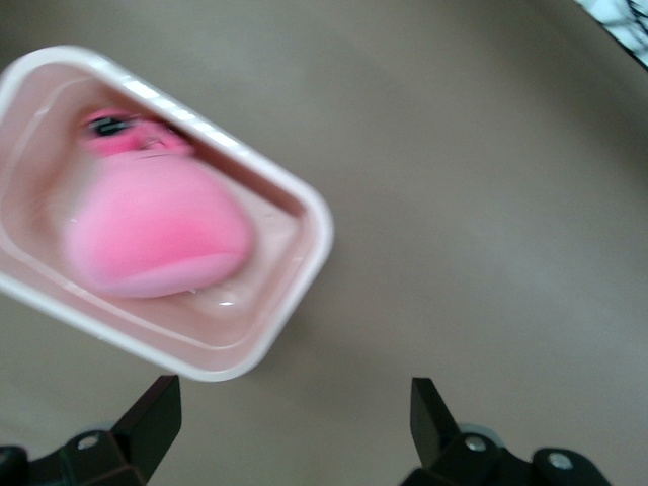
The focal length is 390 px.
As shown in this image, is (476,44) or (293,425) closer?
(476,44)

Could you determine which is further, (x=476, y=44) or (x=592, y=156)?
(x=592, y=156)

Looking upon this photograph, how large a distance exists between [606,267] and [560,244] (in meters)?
0.096

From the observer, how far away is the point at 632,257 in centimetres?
62.7

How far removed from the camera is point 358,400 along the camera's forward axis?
0.608 meters

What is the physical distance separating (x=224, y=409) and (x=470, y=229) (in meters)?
0.454

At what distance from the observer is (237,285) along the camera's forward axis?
1.774 feet

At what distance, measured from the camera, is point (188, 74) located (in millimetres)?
493

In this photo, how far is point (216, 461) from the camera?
0.594 m

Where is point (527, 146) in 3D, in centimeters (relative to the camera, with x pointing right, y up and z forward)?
(29.4, 14.4, 57.0)

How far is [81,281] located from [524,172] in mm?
608

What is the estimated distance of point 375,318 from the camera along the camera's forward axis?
587 millimetres

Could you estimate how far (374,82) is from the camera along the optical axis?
525 mm

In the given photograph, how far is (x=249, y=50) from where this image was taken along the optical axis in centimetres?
49.7

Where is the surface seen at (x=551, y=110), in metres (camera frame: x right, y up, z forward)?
(0.327, 0.195, 0.565)

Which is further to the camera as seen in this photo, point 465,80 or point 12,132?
point 465,80

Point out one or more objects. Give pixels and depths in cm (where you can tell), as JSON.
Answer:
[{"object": "box", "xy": [305, 203], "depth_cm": 47.9}, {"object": "toy", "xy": [153, 232]}]

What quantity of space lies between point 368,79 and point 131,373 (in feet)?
1.719
